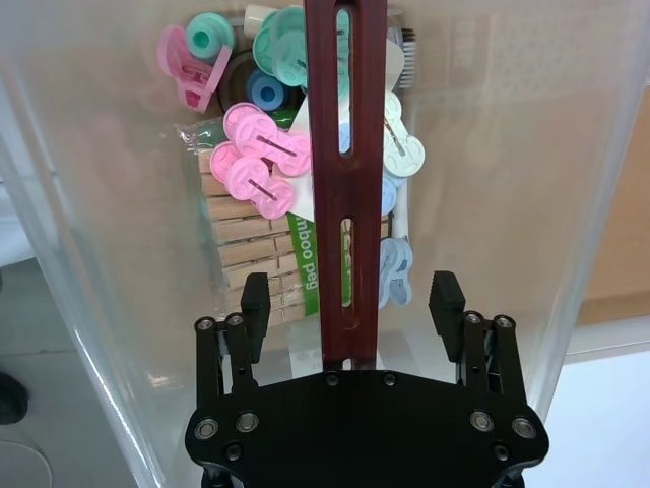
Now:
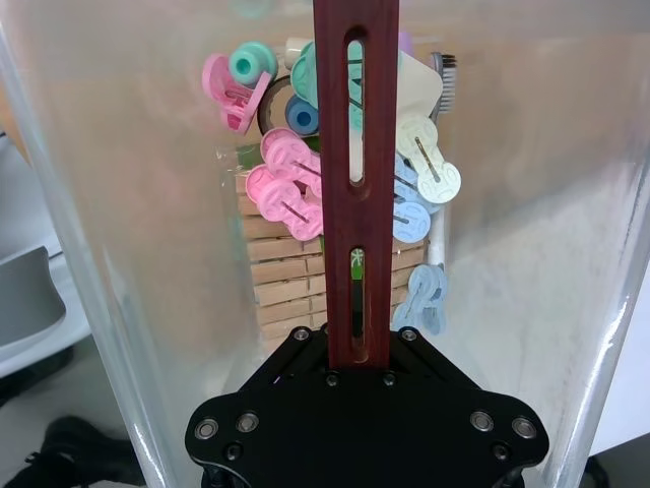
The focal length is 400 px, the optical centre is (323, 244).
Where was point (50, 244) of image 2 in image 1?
out of view
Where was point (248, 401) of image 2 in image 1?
on the gripper
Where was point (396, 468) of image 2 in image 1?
on the gripper
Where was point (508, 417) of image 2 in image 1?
on the gripper
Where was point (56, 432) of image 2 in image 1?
out of view
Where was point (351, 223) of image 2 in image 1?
moved
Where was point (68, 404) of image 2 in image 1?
out of view
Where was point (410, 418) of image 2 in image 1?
on the gripper
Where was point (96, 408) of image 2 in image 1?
out of view
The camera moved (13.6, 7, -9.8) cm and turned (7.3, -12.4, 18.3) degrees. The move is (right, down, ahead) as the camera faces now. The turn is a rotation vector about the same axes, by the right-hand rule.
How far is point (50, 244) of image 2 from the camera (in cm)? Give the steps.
Match in image 1: out of view, so can't triangulate
Estimated depth ≈ 52.2 cm
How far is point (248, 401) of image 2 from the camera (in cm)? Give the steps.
Match in image 1: it moves with the camera, so can't triangulate
Estimated depth ≈ 11.7 cm
